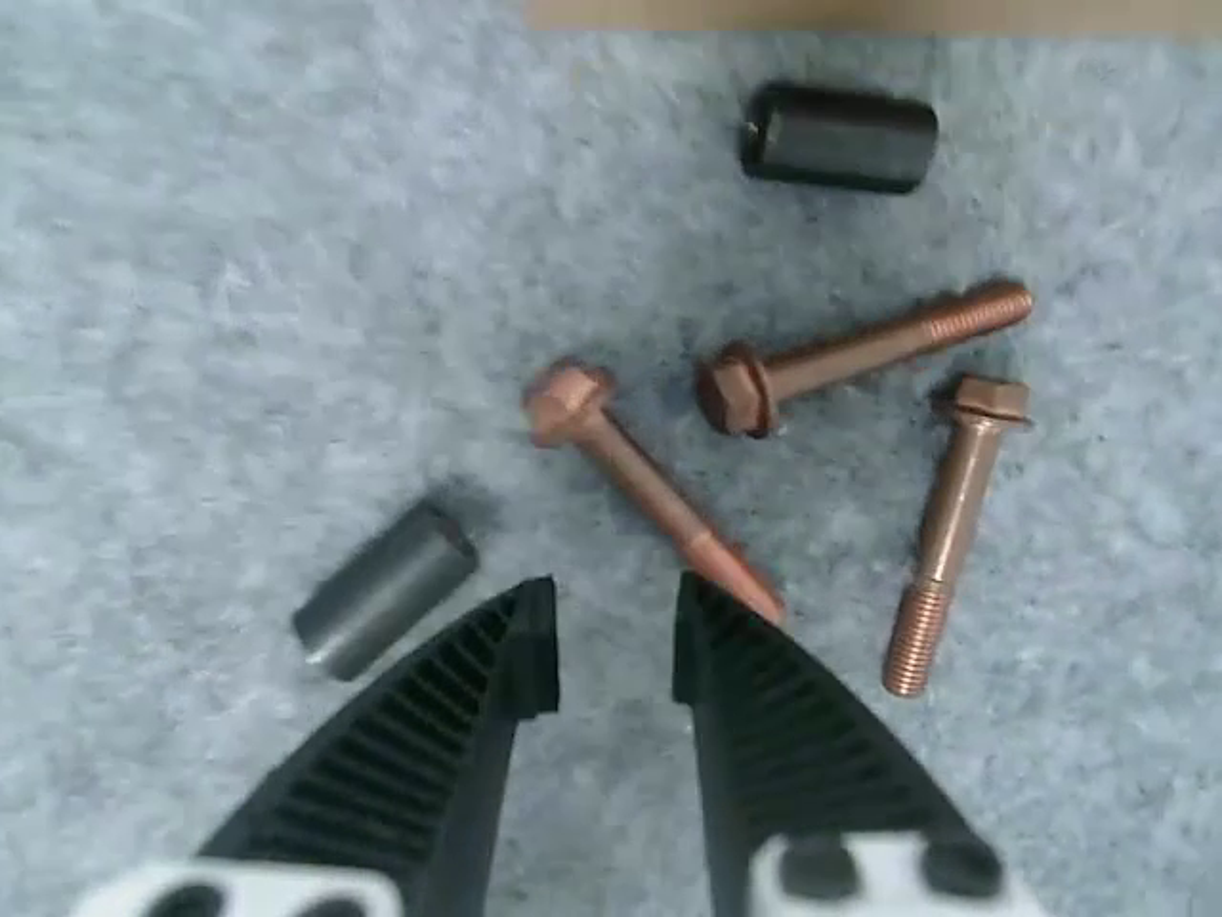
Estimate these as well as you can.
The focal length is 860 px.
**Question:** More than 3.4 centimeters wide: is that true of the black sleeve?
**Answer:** no

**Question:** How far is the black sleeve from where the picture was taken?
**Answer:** 16.1 centimeters

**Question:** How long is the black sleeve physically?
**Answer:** 3.7 centimeters

